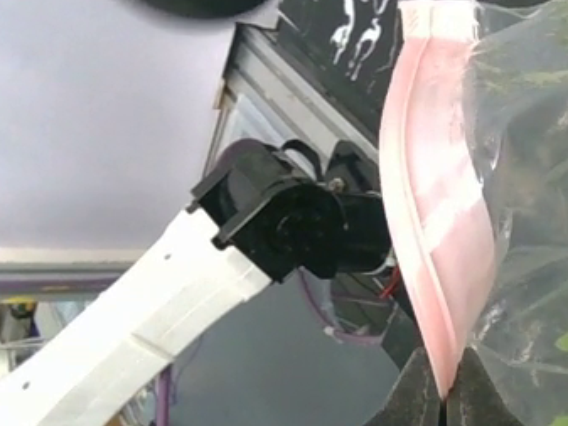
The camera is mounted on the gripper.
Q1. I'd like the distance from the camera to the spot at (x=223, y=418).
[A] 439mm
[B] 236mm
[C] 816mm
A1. [C]

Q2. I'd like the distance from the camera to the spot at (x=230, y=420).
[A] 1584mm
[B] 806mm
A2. [B]

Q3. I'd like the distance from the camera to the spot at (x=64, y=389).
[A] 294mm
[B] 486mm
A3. [B]

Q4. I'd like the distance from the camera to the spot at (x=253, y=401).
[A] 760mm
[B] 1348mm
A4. [A]

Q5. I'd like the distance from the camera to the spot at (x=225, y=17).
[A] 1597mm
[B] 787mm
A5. [B]

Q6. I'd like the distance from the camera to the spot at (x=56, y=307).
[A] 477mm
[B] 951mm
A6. [B]

